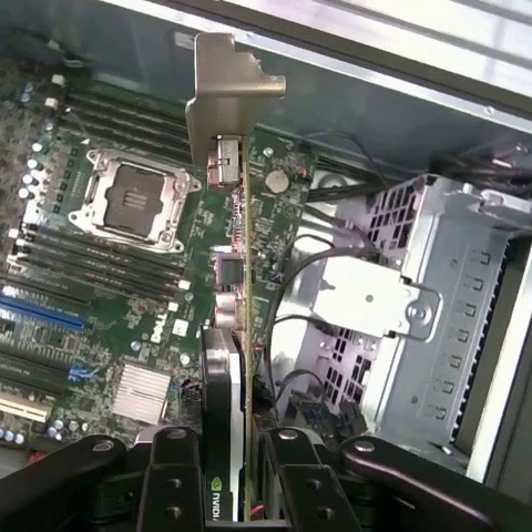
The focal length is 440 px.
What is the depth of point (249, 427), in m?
0.126
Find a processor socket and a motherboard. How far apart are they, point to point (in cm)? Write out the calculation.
Processor socket: at (134, 198), depth ≈ 37.7 cm
Motherboard: at (85, 227), depth ≈ 37.7 cm
Offset in the image plane ≈ 4.9 cm
Depth offset = 37.7 - 37.7 = 0.0 cm
Straight-line distance = √(offset in the image plane² + depth offset²) = √(4.9² + 0.0²) = 4.9 cm
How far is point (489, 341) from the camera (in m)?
0.305
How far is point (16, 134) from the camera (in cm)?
37.7
